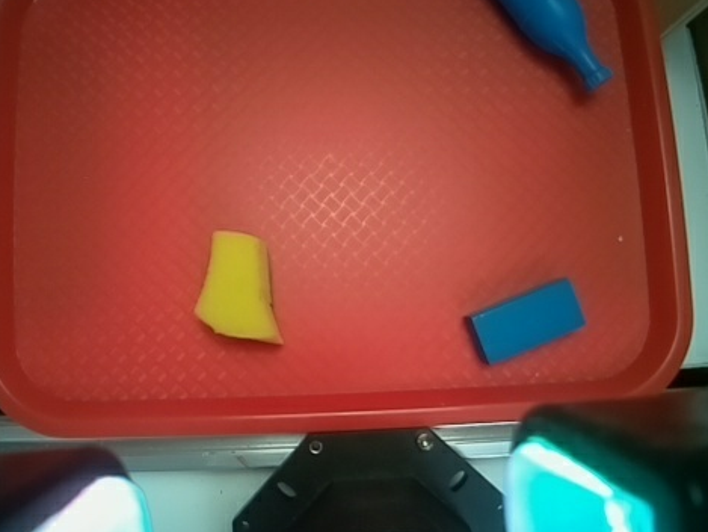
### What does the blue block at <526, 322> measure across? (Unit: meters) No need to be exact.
It's about 0.03 m across.

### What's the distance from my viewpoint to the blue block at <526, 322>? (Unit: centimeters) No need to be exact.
I'd say 30 cm.

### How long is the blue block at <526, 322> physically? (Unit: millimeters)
It measures roughly 69 mm.

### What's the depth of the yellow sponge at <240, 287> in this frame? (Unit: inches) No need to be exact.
It's about 12 in away.

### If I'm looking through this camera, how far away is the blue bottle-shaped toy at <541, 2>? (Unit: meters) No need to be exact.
I'd say 0.29 m.

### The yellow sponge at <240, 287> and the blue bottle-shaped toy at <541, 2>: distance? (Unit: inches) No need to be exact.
Just about 10 in.

